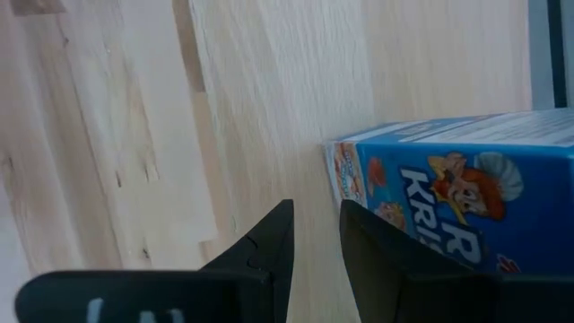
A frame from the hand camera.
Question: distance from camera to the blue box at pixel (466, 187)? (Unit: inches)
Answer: 2.7 in

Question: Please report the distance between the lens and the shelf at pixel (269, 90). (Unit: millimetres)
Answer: 150 mm

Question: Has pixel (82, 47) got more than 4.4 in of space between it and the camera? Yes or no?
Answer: Yes

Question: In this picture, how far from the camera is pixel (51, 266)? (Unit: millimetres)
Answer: 273 mm

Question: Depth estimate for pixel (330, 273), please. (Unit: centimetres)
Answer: 16.7 cm

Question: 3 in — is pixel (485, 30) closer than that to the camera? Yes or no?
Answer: No

